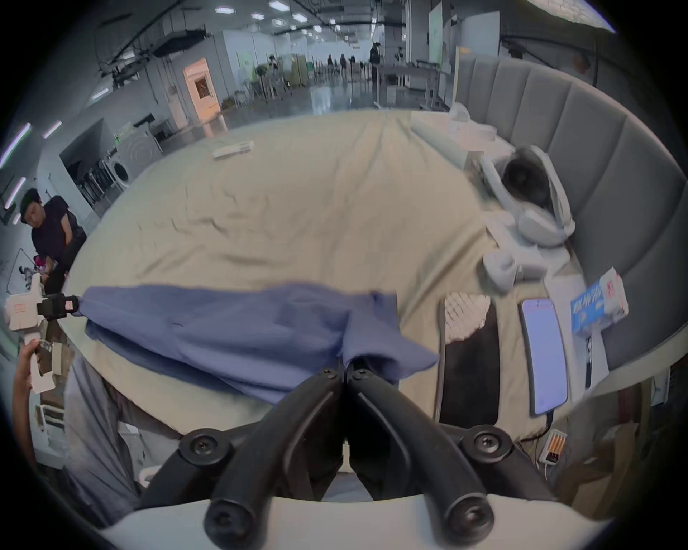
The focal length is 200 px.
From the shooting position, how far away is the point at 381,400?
0.07 meters

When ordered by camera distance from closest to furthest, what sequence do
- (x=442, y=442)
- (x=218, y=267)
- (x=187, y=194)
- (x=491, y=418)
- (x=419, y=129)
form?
(x=442, y=442) < (x=491, y=418) < (x=218, y=267) < (x=187, y=194) < (x=419, y=129)

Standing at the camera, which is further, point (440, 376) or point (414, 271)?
point (414, 271)

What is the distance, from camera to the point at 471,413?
0.15 meters

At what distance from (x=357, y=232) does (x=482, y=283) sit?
196mm

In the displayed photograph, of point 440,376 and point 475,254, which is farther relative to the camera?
point 475,254

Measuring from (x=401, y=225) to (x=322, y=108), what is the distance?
143.12 inches

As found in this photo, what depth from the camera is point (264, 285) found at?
0.26 meters

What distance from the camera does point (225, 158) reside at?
539 millimetres

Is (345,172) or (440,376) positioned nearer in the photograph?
(440,376)

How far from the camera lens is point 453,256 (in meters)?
0.26

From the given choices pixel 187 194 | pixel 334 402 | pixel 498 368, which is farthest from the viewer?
pixel 187 194

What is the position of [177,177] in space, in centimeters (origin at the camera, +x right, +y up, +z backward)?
(-61.5, 36.1, -53.4)

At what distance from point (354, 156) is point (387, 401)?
0.49 meters

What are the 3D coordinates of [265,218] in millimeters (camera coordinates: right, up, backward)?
(-137, 99, -334)

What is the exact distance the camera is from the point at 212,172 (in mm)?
487

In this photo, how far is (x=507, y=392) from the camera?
0.16 meters

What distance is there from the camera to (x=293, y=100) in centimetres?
336.0

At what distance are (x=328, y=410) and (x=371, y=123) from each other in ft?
2.58

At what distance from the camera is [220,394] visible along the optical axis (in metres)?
0.18

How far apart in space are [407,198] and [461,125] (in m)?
0.32

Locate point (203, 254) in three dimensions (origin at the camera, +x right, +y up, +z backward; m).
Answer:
(-0.243, 0.035, -0.301)

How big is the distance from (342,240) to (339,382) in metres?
0.23
